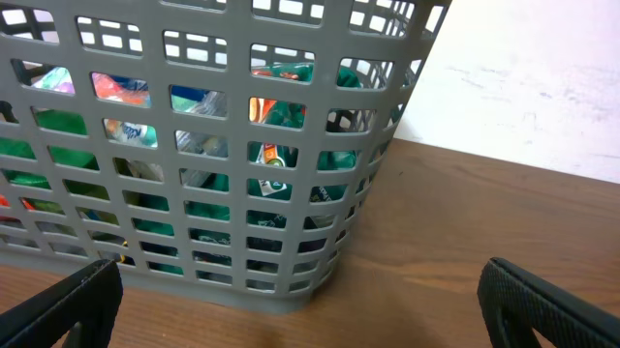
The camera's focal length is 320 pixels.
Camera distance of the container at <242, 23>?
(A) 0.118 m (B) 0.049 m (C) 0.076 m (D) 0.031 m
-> (A)
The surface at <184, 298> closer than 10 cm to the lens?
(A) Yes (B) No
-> (B)
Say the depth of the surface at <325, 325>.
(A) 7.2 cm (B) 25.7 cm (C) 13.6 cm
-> (B)
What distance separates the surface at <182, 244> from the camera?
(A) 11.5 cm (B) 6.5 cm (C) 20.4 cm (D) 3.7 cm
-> (C)
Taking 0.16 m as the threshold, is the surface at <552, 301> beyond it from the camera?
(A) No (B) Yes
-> (A)
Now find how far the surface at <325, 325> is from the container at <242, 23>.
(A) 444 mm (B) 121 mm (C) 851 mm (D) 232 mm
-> (D)
